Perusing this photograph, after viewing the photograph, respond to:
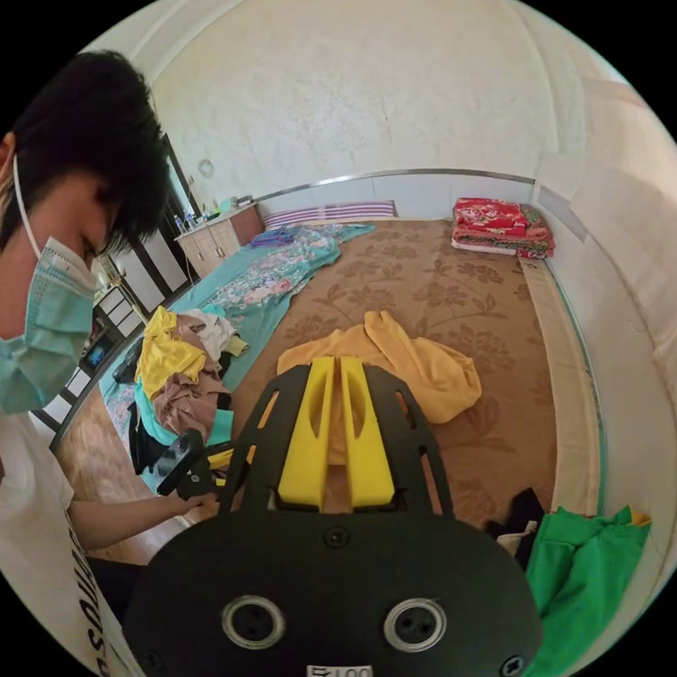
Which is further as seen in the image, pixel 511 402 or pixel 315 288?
pixel 315 288

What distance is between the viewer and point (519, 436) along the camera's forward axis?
40.9cm

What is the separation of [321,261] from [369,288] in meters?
0.42

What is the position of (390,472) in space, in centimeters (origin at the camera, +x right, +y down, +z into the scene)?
(1.7, 4.1, 6.3)

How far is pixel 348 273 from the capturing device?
1135 millimetres

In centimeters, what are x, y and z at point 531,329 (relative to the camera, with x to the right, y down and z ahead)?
(66.1, -4.5, 62.1)

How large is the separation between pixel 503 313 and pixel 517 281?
280 millimetres

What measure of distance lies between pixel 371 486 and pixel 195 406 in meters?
0.65

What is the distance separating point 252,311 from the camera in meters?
1.04

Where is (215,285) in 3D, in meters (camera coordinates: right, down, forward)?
(-0.900, -0.405, 1.514)

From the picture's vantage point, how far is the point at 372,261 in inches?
46.47

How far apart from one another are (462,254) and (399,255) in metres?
0.34

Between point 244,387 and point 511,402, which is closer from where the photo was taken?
point 511,402

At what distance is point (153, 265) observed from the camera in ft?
9.49

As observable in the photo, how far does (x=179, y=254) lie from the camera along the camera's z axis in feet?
10.66

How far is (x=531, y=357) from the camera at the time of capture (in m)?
0.55

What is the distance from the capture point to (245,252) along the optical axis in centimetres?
188.8

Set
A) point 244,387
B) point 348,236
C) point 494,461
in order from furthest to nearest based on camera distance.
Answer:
point 348,236, point 244,387, point 494,461

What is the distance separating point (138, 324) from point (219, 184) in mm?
2388

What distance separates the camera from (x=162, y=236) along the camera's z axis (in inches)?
114.28

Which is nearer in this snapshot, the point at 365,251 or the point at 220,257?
the point at 365,251

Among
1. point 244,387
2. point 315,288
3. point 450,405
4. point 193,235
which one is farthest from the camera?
point 193,235

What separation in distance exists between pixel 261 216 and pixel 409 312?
213.4 centimetres
